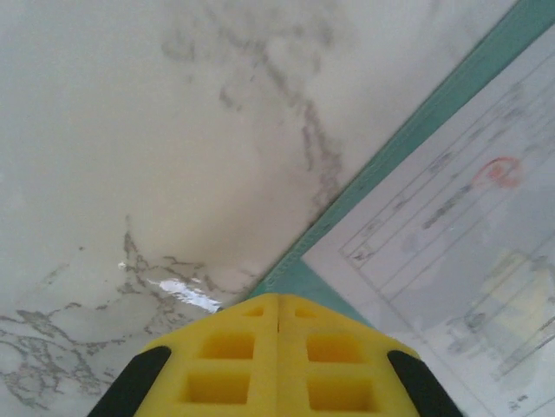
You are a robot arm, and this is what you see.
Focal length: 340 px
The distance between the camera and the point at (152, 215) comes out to 0.08 meters.
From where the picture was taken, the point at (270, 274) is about 0.11 meters away.
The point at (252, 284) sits 0.10 meters from the camera.
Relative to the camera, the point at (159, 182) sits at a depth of 0.08 meters.
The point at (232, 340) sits 0.07 meters from the camera.
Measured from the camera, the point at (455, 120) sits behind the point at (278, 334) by 0.04 meters.
